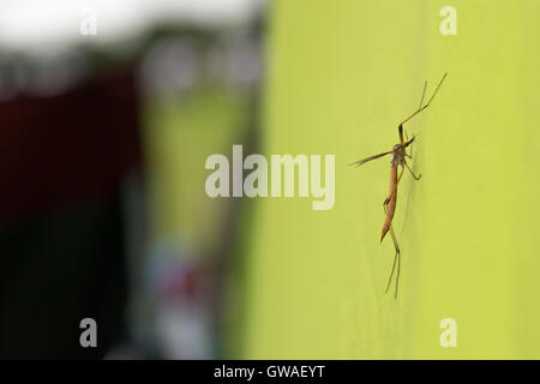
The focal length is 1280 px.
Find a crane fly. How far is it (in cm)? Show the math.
Pixel: (396, 179)
Opposite edges: (387, 292), (425, 83)
Span in the image = √((425 − 387)² + (292 − 83)²) = 212 px
Actual span ≈ 4.4 cm
Distance from the camera = focal length × actual span ÷ span in the image = 1280 × 4.4 ÷ 212 = 26.6 cm
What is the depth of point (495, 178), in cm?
24.5
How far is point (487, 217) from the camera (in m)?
0.246
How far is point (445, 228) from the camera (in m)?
0.254
